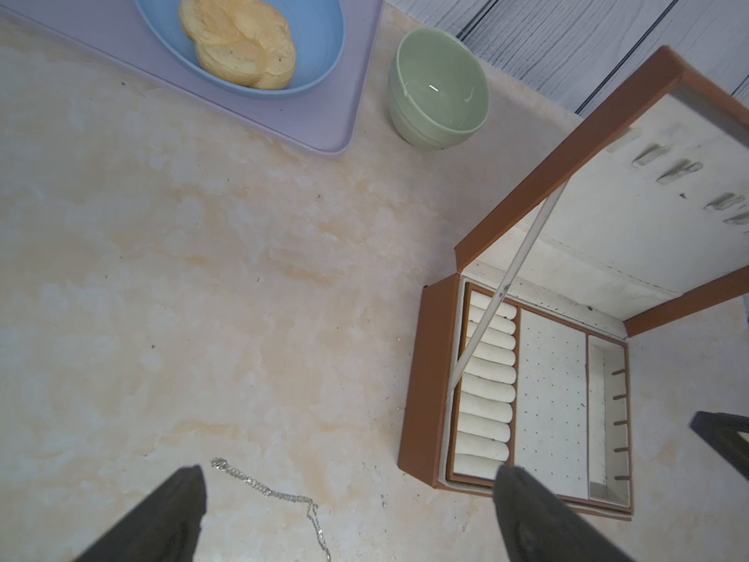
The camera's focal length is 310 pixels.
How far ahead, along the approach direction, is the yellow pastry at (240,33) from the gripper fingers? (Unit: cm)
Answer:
Around 28.6 centimetres forward.
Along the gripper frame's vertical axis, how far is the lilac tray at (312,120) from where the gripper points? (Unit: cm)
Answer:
9.3 centimetres up relative to the gripper axis.
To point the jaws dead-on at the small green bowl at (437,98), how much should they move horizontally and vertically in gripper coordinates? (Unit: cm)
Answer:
You'd move 11.4 centimetres right and 11.4 centimetres up.
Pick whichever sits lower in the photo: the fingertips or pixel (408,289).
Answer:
The fingertips are lower in the photo.
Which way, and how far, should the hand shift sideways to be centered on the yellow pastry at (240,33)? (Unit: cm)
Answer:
For the yellow pastry at (240,33): 8.7 centimetres left.
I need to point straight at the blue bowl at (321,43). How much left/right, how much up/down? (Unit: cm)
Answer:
Shift 1.8 centimetres left and 16.1 centimetres up.
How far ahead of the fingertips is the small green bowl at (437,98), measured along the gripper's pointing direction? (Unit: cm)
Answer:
35.9 centimetres or so.
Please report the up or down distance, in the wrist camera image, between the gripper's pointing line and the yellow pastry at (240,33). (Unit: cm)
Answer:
The yellow pastry at (240,33) is 15.6 centimetres up.
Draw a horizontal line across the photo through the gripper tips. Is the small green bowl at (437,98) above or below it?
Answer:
The small green bowl at (437,98) appears above the gripper tips in the photo.
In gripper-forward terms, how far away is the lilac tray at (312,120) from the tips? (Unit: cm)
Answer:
30.6 centimetres along the approach axis.
